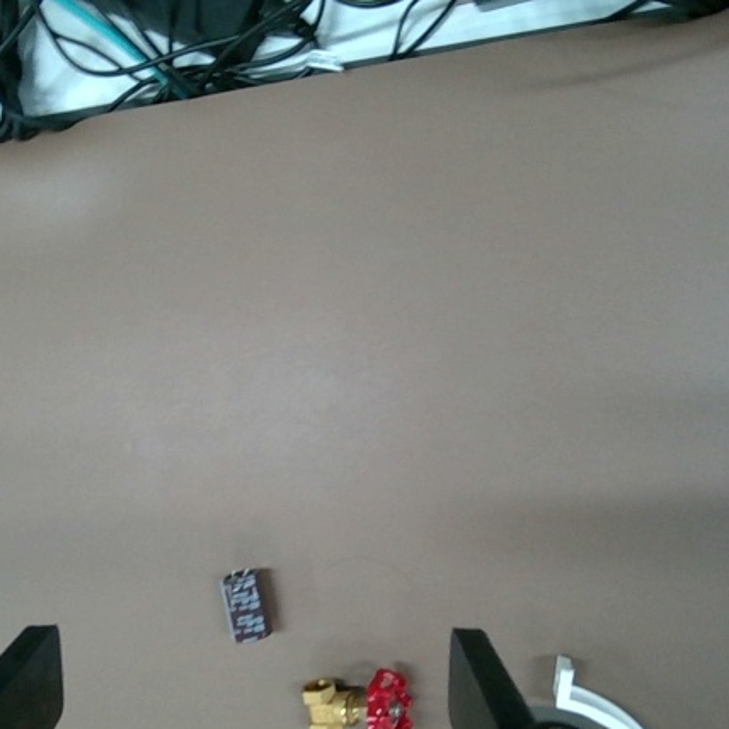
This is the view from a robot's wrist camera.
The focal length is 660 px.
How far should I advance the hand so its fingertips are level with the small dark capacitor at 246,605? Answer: 297 mm
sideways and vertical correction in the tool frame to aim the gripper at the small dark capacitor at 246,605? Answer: left 26 mm, down 100 mm
